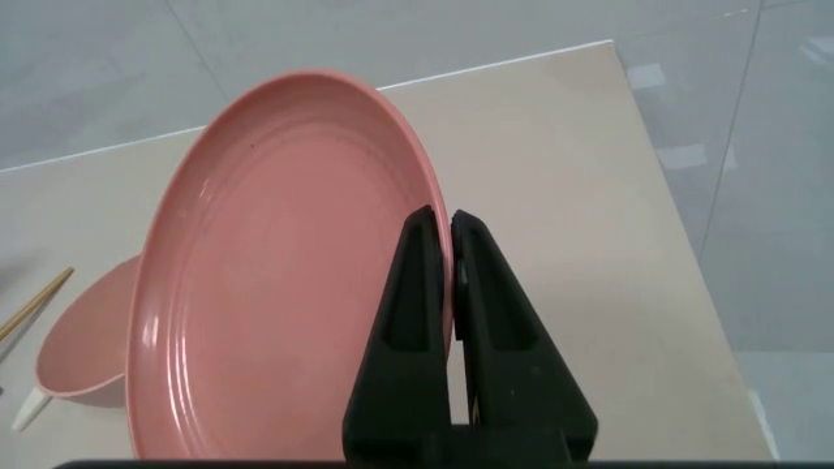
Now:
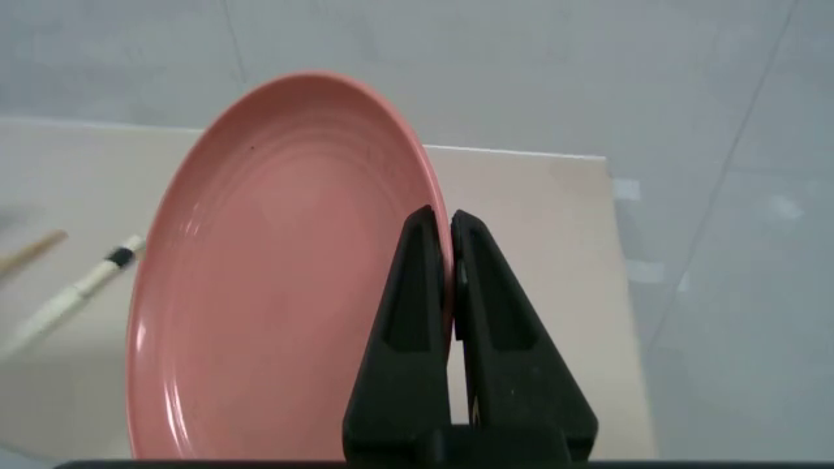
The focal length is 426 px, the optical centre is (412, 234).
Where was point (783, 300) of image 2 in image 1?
out of view
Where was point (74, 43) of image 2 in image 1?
[33, 74]
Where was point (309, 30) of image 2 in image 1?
out of view
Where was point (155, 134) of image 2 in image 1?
[138, 146]
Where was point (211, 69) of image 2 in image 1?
[170, 62]
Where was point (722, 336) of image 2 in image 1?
[785, 207]
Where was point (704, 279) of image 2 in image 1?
[753, 149]
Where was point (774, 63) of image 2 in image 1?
out of view
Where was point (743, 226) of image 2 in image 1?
[792, 75]
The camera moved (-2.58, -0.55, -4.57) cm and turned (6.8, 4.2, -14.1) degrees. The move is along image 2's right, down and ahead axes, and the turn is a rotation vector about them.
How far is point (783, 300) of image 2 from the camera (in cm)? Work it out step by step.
Same point in image 1: out of view, so can't triangulate
Estimated depth ≈ 67.6 cm
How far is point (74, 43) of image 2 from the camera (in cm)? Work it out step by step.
Same point in image 1: (33, 74)
Lens distortion: small
Corrected for the turn = (33, 74) rotated by (-6.8, -4.2, 14.1) degrees = (41, 30)
Parallax in x = 41 - 74 = -33 px
Pixels from centre = 41 - 412 = -371 px
Depth = (focal length · move right - pixels from centre · move ahead) / parallax = (426 · (-2.58) - (-371) · (-4.57)) / (-33) = (-1099.08 - 1695.47) / (-33) = -2794.55 / (-33) = 84.7 cm
